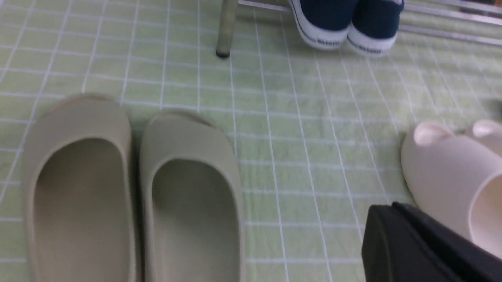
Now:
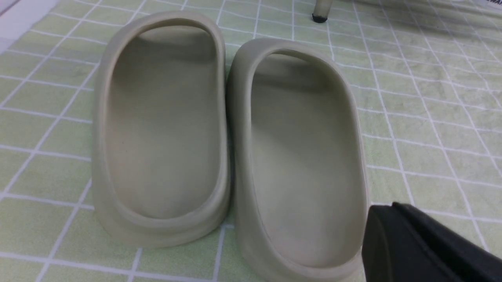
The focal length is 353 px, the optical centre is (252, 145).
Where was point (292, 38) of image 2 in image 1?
[198, 84]
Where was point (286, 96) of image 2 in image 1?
[186, 171]
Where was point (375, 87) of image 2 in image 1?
[268, 135]
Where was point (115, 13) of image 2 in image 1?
[25, 79]
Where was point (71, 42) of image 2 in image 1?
out of view
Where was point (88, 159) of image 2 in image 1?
[24, 261]
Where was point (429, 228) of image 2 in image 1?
on the gripper
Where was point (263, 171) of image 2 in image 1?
[167, 255]
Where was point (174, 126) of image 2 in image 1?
[93, 221]
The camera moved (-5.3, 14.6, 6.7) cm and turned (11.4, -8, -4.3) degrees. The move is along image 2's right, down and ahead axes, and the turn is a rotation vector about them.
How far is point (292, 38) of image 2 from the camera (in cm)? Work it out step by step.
Same point in image 1: (198, 84)
Lens distortion: small
Corrected for the turn = (198, 84) rotated by (-11.4, 8, 4.3) degrees = (250, 153)
Parallax in y = 153 - 38 = 115 px
Pixels from centre = 153 - 145 = 8 px
Depth = (focal length * move down - pixels from centre * move ahead) / parallax = (353 * 14.6 - 8 * 6.7) / 115 = (5153.8 - 53.6) / 115 = 5100.2 / 115 = 44.3 cm
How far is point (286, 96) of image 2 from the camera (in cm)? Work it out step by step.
Same point in image 1: (186, 171)
Lens distortion: small
Corrected for the turn = (186, 171) rotated by (-11.4, 8, 4.3) degrees = (230, 239)
Parallax in y = 239 - 96 = 143 px
Pixels from centre = 239 - 145 = 94 px
Depth = (focal length * move down - pixels from centre * move ahead) / parallax = (353 * 14.6 - 94 * 6.7) / 143 = (5153.8 - 629.8) / 143 = 4524 / 143 = 31.6 cm
